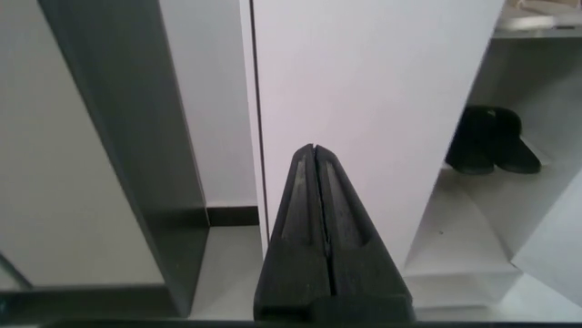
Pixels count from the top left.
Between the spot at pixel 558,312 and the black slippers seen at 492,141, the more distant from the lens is the spot at pixel 558,312.
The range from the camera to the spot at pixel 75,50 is 29.1 cm.
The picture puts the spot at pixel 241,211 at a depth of 77.5 cm.
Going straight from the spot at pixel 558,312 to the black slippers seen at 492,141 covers 41.2 cm.
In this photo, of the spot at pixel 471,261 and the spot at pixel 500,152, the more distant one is the spot at pixel 471,261.
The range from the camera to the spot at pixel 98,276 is 50.6 cm.
